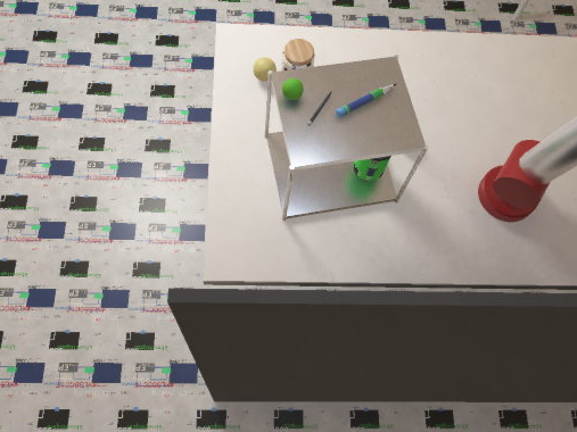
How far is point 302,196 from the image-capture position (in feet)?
4.650

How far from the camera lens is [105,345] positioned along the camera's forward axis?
211.1 cm

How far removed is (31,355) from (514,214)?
1633mm

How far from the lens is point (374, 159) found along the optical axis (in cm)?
134.4

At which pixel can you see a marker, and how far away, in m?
(363, 100), 1.216 m

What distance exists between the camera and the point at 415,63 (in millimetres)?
1605

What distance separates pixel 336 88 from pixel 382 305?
54.9cm

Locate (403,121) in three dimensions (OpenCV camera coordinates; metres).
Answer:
(0.232, -0.192, 1.222)

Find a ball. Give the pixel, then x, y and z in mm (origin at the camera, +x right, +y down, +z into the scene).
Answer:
(293, 89), at (9, -249, 1188)

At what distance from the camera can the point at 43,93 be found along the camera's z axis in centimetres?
248.2

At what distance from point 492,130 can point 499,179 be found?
0.253 m

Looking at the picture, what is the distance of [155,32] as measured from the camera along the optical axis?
8.652 ft

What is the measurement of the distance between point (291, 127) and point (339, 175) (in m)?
0.282

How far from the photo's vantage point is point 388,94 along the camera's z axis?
4.082ft

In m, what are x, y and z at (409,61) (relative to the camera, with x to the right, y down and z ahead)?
(0.320, -0.409, 1.605)

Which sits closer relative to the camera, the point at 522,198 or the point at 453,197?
the point at 522,198

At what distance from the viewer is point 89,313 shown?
7.052 feet
